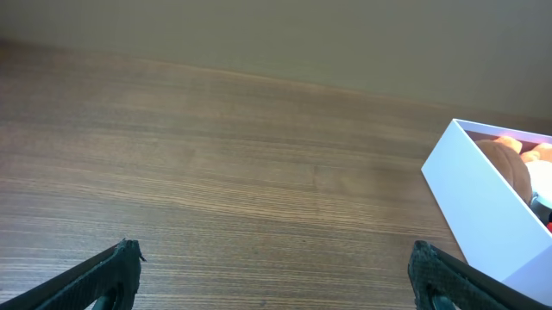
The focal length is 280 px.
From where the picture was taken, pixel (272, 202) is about 33 cm away.
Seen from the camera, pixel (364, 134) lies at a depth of 48 cm.
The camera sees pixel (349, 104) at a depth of 56 cm.
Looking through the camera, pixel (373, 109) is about 56 cm away.
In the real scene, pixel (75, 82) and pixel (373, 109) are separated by 54 cm, point to point.
